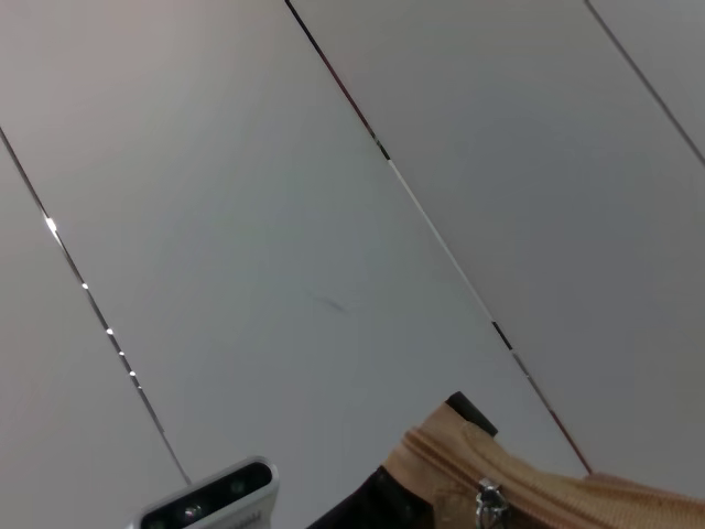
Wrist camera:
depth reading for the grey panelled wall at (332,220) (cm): 80.9
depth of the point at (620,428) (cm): 73.2
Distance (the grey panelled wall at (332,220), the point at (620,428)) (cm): 40.0
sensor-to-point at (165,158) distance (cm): 79.3
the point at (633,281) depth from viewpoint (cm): 67.4
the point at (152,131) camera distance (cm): 79.8
